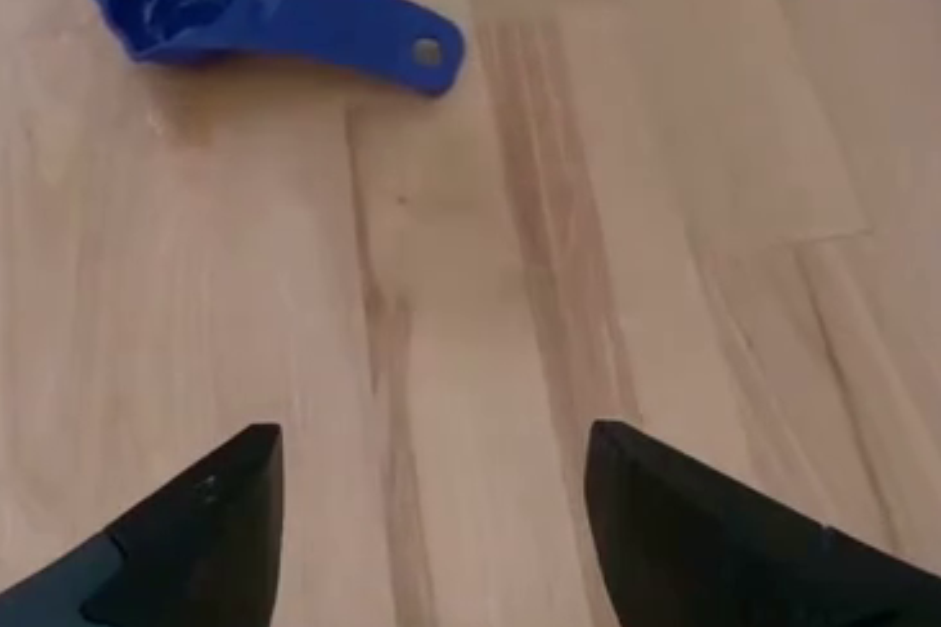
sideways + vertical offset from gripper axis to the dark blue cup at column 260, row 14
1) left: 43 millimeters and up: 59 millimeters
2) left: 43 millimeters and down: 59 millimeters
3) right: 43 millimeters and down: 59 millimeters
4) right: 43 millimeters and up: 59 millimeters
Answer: 1
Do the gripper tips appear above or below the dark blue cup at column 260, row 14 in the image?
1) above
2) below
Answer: 2
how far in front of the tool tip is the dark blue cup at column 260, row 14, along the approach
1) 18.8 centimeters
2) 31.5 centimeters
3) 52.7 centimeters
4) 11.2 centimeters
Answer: 1
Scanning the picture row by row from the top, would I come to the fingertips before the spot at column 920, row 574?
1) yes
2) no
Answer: 1
